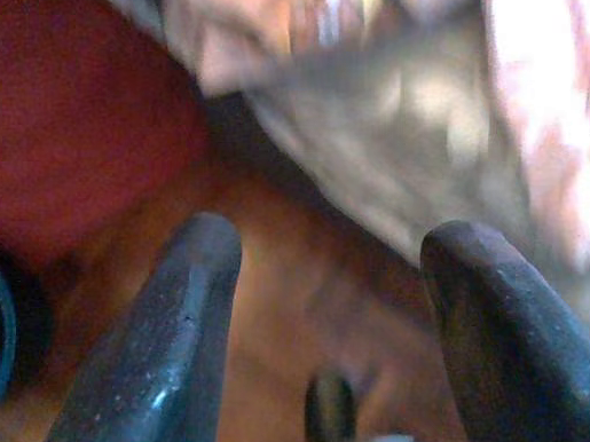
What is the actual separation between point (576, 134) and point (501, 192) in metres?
0.065

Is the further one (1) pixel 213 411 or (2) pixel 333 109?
(2) pixel 333 109

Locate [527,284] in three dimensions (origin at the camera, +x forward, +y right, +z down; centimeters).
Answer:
(7.3, 3.7, 1.0)

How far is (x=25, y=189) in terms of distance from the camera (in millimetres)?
511

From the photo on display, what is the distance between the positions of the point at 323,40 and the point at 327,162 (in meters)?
0.189

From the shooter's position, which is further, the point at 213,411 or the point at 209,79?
the point at 209,79

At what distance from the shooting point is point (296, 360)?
2.227 feet

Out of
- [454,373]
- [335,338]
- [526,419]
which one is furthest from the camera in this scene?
[335,338]

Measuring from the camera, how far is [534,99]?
286 millimetres

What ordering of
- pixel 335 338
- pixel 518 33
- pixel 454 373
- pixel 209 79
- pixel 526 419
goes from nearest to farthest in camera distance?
1. pixel 526 419
2. pixel 454 373
3. pixel 518 33
4. pixel 209 79
5. pixel 335 338

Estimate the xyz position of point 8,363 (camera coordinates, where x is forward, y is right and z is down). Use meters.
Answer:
(0.503, -0.309, 0.154)

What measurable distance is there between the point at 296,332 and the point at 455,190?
389mm

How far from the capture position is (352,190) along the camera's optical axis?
47.7 centimetres

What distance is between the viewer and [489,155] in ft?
1.046

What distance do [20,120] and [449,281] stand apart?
1.572 ft

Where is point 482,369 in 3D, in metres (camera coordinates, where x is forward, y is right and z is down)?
(0.076, 0.031, 0.024)

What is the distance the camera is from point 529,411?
6.2 cm

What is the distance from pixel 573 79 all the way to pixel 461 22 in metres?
0.078

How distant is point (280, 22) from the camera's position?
0.265 meters

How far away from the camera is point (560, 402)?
0.058 m

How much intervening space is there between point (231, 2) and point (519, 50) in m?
0.176

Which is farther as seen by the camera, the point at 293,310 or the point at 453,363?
the point at 293,310

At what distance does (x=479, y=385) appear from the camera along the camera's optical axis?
7.7 centimetres
